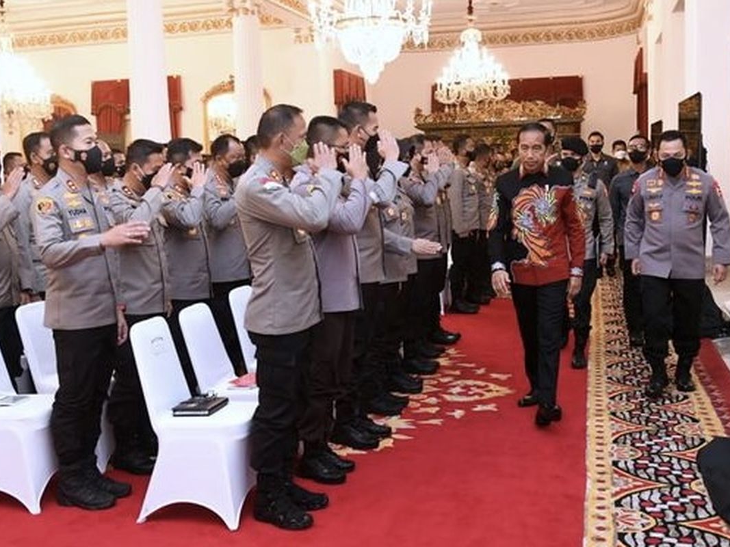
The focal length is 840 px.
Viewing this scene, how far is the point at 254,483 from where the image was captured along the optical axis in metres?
3.51

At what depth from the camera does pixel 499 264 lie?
441 cm

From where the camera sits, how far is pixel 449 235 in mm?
7363

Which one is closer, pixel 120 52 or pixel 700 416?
pixel 700 416

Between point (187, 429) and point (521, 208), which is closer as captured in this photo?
point (187, 429)

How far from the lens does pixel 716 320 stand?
605 cm

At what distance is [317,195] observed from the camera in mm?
3133

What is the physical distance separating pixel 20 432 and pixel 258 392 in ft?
3.23

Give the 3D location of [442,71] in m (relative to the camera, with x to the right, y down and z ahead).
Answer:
(1.55, -4.06, 16.86)

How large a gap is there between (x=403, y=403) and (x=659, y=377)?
1485 millimetres

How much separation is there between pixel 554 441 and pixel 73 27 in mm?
13265

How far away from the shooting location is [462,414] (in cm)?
469

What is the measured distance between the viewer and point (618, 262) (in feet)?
32.8

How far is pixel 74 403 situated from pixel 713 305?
461 cm

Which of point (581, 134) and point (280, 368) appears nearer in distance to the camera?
point (280, 368)

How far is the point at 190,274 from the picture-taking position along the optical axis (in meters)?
4.67

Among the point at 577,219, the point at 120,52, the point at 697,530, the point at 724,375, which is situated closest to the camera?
the point at 697,530

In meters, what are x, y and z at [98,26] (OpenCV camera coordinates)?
(-4.68, -4.35, 14.71)

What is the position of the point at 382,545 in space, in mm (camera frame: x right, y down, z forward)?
(62, 984, 3028)

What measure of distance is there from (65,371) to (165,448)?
21.9 inches

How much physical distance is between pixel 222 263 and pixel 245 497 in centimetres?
194

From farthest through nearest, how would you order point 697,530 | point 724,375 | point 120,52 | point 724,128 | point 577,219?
point 120,52, point 724,128, point 724,375, point 577,219, point 697,530

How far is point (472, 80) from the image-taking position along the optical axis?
1299 centimetres
